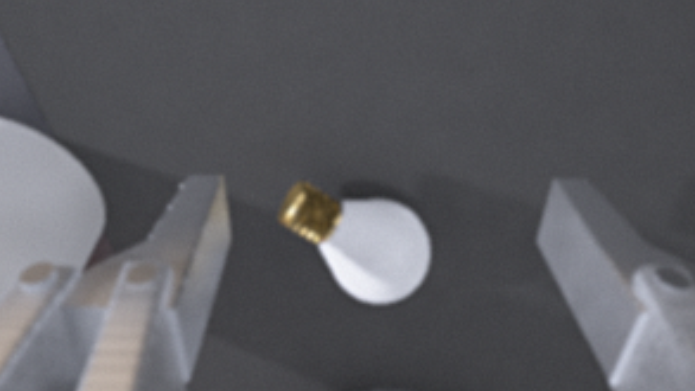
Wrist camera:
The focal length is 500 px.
[request] What vertical offset, in the gripper frame, lies between the bulb and the gripper's approach axis? [cm]
[reply] 1.6 down
[request] Which of these is nearer to the robot's fingertips: point x=387, y=126 or point x=273, y=318?
[reply] point x=387, y=126
[request] For the bulb, what's the left/right correction for the gripper? [cm]
[reply] 0.4 to the left
[request] Along the approach axis only, how far from the fingertips to the bulb? [cm] Leave out the unit.
[reply] 0.8
